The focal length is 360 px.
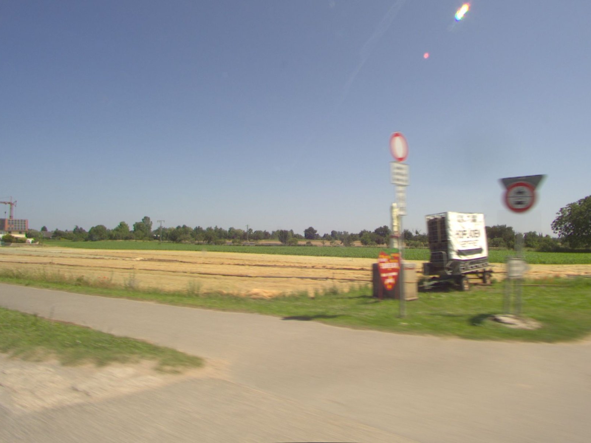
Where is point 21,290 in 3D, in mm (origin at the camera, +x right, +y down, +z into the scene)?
(-9157, 2226, 12687)

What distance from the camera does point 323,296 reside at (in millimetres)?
12087

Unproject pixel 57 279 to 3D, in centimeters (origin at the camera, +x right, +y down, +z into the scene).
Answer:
(-1011, 238, 1604)

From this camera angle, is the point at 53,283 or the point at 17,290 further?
the point at 53,283

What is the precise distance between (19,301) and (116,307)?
3.49 meters

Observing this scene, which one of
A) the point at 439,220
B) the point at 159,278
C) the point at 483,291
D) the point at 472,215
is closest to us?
the point at 483,291

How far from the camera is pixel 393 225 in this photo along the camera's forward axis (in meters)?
11.7

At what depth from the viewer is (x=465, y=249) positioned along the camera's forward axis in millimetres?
14497

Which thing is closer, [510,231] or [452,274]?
[510,231]

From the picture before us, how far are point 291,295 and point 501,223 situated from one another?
22.8 feet

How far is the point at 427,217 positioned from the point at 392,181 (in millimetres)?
8854

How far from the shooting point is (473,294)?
12662 mm

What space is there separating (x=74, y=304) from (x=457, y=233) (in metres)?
13.1

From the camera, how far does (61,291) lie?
41.3ft

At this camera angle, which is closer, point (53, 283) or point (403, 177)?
point (403, 177)

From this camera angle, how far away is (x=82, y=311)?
846 cm

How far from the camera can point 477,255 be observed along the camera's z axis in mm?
15256

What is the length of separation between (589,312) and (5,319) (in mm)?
11747

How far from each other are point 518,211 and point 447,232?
7.41 m

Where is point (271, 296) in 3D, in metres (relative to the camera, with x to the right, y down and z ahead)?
(-0.79, 2.38, 12.04)

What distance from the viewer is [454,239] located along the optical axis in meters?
14.0

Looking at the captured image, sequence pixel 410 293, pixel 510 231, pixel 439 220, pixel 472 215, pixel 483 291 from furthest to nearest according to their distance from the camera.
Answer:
pixel 472 215, pixel 439 220, pixel 483 291, pixel 410 293, pixel 510 231

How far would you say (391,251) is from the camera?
1048 cm
